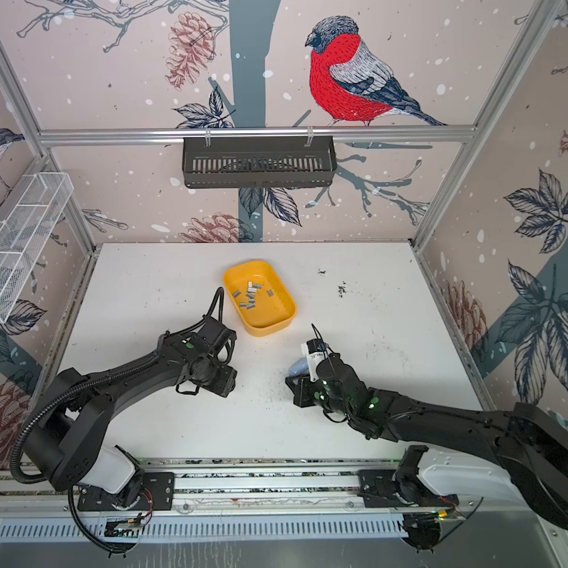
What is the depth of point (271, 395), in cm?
88.8
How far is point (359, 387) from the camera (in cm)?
66.2
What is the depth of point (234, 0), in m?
0.752
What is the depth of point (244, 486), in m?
0.766
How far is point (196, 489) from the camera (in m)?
0.767
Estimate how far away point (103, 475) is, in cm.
57.0
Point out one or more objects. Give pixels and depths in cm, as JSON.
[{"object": "black wire basket shelf", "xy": [221, 164], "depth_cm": 108.0}, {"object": "yellow plastic tray", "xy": [261, 303], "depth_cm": 107.6}, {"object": "aluminium mounting rail", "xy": [260, 489], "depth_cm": 76.4}]
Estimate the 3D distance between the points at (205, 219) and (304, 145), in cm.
42.4
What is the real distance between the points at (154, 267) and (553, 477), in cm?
106.7
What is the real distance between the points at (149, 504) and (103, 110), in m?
0.956
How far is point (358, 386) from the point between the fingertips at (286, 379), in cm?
22.8
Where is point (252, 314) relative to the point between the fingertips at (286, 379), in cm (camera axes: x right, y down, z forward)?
-7.6, -14.0, 18.3
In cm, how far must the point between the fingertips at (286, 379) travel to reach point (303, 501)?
25.5
